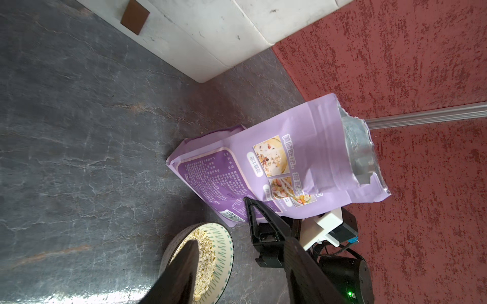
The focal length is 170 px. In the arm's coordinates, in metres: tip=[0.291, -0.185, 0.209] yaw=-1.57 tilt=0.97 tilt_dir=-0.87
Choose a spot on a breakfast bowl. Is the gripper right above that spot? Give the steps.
Breakfast bowl: pixel (222, 243)
Spot straight below the gripper: (129, 201)
Gap right in the image: about 0.124 m
Gap up in the image: about -0.075 m
Image right, in the arm's axes = (cos(yaw), sin(yaw)) = (cos(-1.57), sin(-1.57)) = (0.001, -1.000)
Image up, in the arm's axes = (-sin(yaw), cos(yaw)) = (1.000, 0.001)
Move = gap right * image right + gap up * image up = 0.124 * (0.001, -1.000) + (-0.075) * (1.000, 0.001) = (-0.075, -0.124) m
Goal = tip + move = (0.291, -0.185) + (-0.075, -0.124) = (0.216, -0.309) m
Length of the move = sqrt((-0.075)^2 + (-0.124)^2) = 0.145 m
Lined up (within 0.02 m)? 0.145 >= 0.02, so no
